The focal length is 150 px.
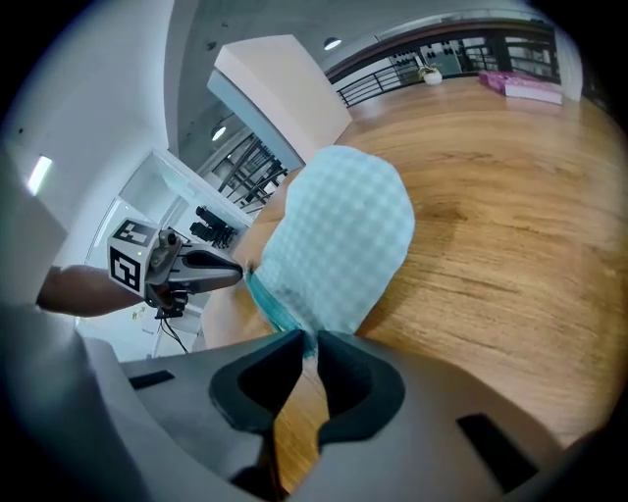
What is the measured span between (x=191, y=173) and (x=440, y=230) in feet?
9.565

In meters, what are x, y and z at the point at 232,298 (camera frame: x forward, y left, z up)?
(0.234, 0.142, -0.073)

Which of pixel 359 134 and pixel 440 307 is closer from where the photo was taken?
pixel 440 307

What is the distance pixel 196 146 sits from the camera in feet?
10.104

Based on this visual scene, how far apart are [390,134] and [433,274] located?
0.255m

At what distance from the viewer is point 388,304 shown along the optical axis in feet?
0.304

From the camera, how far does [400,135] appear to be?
178mm

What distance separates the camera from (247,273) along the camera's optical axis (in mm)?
232

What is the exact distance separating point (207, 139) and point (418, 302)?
5762mm

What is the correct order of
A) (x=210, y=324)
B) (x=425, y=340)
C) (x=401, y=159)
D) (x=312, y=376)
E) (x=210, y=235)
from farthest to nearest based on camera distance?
(x=210, y=235), (x=210, y=324), (x=401, y=159), (x=312, y=376), (x=425, y=340)

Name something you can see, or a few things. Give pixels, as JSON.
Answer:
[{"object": "checked fabric", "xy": [343, 235]}]

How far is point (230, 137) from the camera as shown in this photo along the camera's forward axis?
378.0 cm

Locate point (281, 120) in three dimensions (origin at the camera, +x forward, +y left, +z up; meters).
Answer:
(0.241, 0.068, 0.286)

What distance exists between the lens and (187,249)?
19.9 centimetres

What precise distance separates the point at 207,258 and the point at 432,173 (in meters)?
0.323

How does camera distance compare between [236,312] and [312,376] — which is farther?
[236,312]

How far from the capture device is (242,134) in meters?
4.028

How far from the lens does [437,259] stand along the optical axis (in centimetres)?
8.5
